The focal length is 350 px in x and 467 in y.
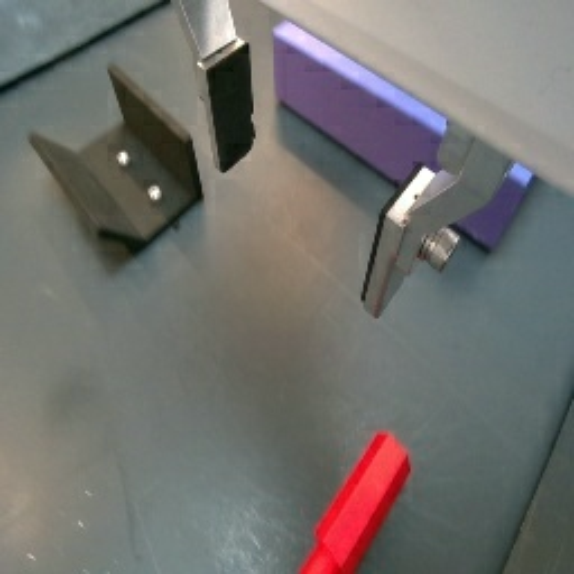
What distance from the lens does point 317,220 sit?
0.284 m

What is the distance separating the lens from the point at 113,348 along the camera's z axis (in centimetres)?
23.7

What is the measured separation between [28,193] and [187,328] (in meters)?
0.192

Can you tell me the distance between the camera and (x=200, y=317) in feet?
0.809

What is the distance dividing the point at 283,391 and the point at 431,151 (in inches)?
6.71

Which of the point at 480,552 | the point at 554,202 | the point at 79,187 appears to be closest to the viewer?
the point at 480,552

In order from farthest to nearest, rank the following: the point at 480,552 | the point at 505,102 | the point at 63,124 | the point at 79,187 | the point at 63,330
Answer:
1. the point at 63,124
2. the point at 79,187
3. the point at 63,330
4. the point at 480,552
5. the point at 505,102

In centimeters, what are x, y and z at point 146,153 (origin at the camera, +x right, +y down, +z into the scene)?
(-12.2, -9.1, 31.9)

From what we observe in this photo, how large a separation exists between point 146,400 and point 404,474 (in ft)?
0.510

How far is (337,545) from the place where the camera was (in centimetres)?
16.4

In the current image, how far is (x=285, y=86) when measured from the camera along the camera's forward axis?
13.30 inches

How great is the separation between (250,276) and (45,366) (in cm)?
14.5

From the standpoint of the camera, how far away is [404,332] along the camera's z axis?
0.236 metres

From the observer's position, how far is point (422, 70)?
66mm

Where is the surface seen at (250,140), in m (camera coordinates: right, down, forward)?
(-0.016, -0.056, 0.179)

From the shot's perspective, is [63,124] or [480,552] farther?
[63,124]

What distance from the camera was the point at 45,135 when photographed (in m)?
0.346

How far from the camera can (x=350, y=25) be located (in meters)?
0.074

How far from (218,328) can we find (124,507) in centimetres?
9.7

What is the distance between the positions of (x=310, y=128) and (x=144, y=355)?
218 mm

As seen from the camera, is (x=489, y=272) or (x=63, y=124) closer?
(x=489, y=272)

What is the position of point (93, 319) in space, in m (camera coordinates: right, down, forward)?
(-0.134, 0.018, 0.248)

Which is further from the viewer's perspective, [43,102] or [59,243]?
[43,102]
